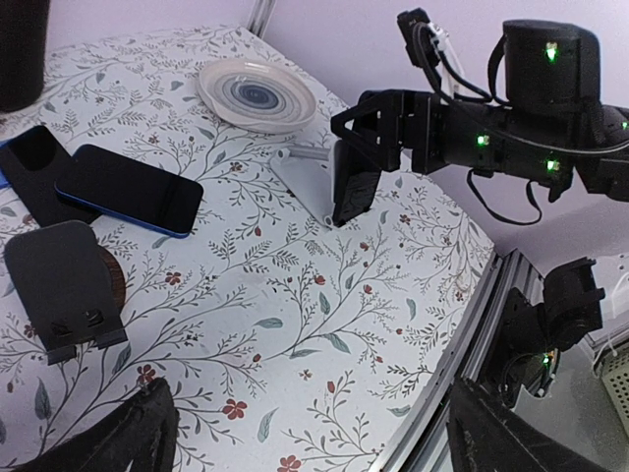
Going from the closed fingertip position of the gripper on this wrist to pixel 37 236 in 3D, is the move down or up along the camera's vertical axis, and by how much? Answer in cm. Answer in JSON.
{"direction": "up", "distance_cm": 4.9}

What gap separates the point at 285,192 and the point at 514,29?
0.957 ft

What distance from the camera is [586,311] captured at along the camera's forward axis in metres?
0.27

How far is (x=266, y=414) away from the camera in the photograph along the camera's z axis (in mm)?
238

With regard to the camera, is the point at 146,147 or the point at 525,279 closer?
the point at 146,147

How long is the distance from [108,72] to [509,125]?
1.675ft

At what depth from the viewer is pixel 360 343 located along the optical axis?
1.015ft

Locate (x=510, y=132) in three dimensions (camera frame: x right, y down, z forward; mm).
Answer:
(147, -73, 210)

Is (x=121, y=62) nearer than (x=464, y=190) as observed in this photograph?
Yes

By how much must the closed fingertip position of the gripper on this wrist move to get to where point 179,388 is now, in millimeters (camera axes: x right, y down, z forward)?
(-101, 68, 129)

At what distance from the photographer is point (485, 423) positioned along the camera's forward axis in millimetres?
69

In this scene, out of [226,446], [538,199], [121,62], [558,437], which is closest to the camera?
[226,446]

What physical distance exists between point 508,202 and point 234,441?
1.815 feet

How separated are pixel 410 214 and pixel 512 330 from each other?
21.7 centimetres

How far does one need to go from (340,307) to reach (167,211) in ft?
0.63

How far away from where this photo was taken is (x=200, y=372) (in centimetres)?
23.8

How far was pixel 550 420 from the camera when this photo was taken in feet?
1.10

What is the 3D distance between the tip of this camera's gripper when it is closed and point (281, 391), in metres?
0.18

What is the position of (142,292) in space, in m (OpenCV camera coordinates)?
(-0.141, 0.051, 0.255)

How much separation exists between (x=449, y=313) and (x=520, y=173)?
0.719 ft

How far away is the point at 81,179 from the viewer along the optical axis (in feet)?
0.88

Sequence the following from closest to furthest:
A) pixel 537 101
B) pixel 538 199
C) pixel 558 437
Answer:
pixel 537 101
pixel 558 437
pixel 538 199

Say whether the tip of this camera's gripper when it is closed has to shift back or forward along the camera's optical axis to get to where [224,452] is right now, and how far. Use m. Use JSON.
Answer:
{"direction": "forward", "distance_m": 0.113}

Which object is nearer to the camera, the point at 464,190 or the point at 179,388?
the point at 179,388

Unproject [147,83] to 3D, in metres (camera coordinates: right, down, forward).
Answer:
(-0.236, -0.214, 0.414)

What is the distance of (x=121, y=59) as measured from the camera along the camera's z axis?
0.43m

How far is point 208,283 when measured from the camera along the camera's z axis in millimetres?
286
